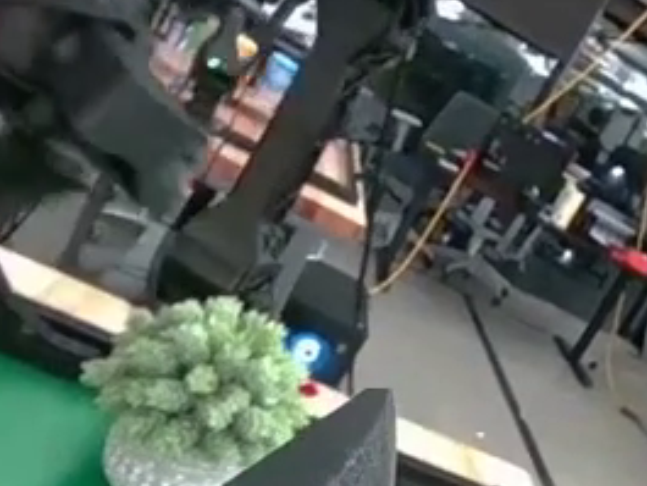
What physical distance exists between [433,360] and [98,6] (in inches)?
130.65

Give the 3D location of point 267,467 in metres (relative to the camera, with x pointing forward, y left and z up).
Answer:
(0.081, 0.005, -0.022)

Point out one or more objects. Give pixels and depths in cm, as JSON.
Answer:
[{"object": "patterned pot", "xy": [198, 389], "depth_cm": 51.2}]

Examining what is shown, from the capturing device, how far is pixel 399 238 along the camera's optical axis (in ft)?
14.31

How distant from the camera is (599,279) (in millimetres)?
4512

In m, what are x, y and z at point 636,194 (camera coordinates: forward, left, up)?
(4.438, -1.813, 0.298)

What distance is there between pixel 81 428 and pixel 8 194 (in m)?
0.27

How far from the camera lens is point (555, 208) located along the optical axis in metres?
4.24

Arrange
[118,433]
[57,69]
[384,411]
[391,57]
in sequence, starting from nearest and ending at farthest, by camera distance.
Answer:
[384,411]
[57,69]
[118,433]
[391,57]

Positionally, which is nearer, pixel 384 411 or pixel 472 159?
pixel 384 411

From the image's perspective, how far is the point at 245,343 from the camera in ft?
1.77

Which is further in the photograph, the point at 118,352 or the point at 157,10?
the point at 118,352

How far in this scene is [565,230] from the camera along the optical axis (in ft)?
14.36

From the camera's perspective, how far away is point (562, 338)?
4680mm

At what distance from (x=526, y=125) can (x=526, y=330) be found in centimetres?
132.4

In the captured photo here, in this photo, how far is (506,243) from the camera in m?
4.47

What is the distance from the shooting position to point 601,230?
4451mm

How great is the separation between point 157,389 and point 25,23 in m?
0.23
